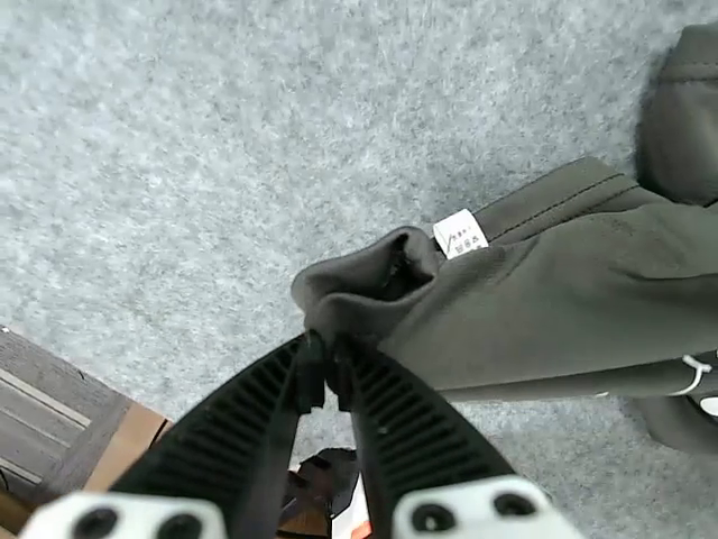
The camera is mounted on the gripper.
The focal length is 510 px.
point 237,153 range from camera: 18.7 centimeters
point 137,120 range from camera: 18.2 centimeters
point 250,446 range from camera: 9.1 centimeters
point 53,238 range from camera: 20.2 centimeters
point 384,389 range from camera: 10.6 centimeters
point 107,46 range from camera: 17.2 centimeters
